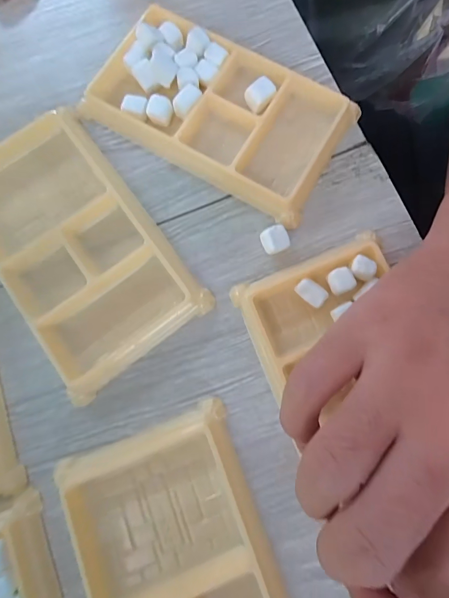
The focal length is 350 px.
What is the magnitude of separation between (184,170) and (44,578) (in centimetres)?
19.4

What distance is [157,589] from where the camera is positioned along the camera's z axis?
16.6cm

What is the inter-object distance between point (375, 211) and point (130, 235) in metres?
0.130

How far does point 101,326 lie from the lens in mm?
183

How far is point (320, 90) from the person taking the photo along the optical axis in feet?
0.562

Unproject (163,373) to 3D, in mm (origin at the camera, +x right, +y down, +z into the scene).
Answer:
(-29, 34, 178)

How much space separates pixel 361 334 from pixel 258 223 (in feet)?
0.279

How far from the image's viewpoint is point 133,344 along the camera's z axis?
179mm

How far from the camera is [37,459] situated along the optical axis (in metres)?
0.178

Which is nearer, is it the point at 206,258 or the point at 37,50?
the point at 206,258

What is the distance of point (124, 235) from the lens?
0.184 m

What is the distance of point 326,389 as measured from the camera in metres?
0.122

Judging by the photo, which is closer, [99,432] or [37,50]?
[99,432]

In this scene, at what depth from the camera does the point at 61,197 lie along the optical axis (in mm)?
190

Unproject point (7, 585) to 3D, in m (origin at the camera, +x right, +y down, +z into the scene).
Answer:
(-0.086, 0.113, 0.163)

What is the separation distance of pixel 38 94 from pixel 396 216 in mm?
212

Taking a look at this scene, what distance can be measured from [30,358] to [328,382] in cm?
14.3

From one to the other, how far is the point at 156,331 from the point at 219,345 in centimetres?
3.2

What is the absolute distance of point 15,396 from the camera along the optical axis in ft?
0.598

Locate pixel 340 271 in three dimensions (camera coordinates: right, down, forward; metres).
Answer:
(0.056, -0.014, 0.162)
